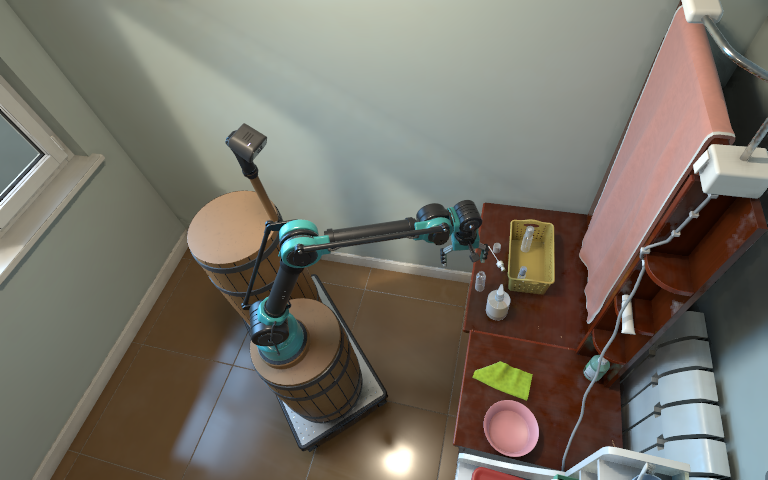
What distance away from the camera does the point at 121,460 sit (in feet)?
7.336

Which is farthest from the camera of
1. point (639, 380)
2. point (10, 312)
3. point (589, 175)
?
point (10, 312)

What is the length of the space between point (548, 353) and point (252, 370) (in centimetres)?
161.8

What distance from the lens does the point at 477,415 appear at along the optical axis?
143.3 cm

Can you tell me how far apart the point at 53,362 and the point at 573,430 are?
2.343m

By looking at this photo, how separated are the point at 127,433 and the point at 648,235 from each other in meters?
2.556

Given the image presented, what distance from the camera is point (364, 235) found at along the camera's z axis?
124.1 cm

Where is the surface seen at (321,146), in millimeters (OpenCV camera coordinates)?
(-280, -419, 1977)

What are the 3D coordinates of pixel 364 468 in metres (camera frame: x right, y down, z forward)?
(-0.093, 1.085, 2.094)

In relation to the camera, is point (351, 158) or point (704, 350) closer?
point (704, 350)

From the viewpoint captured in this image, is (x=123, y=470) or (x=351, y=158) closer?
(x=351, y=158)

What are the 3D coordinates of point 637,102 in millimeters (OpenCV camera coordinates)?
(805, -436, 1400)

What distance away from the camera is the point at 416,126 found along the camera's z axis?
174.7 centimetres

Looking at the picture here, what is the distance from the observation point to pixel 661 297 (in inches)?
42.73

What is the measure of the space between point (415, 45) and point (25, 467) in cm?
258.1

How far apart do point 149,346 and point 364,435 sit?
1388 millimetres

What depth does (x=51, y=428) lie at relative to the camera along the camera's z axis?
86.71 inches

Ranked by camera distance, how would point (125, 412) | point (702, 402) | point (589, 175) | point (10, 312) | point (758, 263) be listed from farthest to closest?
point (125, 412) → point (10, 312) → point (589, 175) → point (702, 402) → point (758, 263)

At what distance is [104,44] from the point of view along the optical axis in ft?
5.909

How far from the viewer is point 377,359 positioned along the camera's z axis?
2.396 meters

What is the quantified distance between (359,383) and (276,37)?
1.486m

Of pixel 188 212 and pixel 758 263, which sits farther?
pixel 188 212

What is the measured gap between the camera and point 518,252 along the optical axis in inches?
71.92
